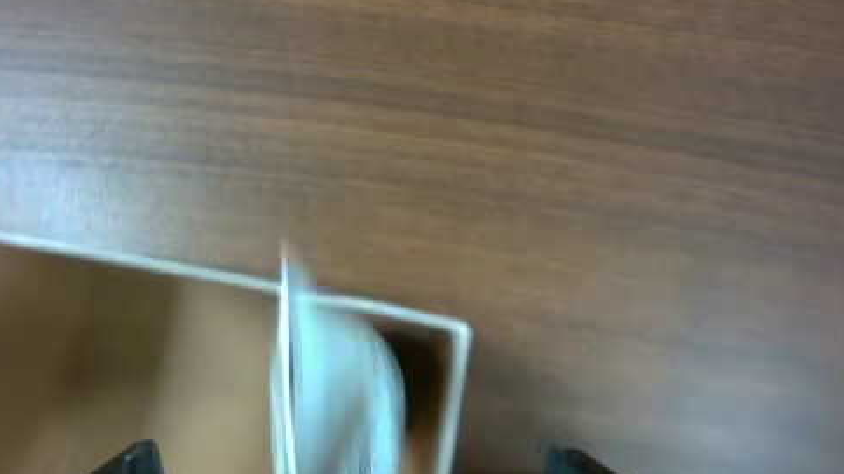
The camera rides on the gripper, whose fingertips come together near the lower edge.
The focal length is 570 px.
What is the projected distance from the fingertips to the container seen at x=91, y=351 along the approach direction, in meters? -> 0.175 meters in the pointing direction.
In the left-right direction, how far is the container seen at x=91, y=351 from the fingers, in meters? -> It's 0.145 meters to the left.
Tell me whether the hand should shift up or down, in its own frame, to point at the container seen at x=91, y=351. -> Go down.
